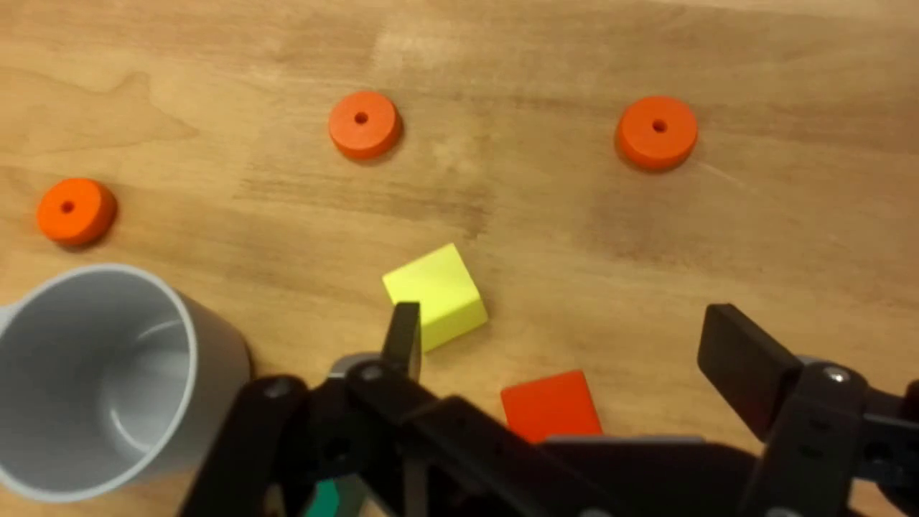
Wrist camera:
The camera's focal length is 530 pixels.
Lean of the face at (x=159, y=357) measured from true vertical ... 86°
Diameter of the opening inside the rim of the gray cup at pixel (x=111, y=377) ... 7.9 cm
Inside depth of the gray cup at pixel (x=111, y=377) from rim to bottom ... 5.7 cm
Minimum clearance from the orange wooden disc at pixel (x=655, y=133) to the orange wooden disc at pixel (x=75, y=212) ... 25.8 cm
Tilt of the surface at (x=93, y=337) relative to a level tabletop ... 85°
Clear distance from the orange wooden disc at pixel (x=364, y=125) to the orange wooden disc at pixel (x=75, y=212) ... 11.8 cm
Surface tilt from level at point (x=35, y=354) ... 85°
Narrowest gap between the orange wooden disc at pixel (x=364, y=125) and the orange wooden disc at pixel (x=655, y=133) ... 10.7 cm
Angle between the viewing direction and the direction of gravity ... 19°
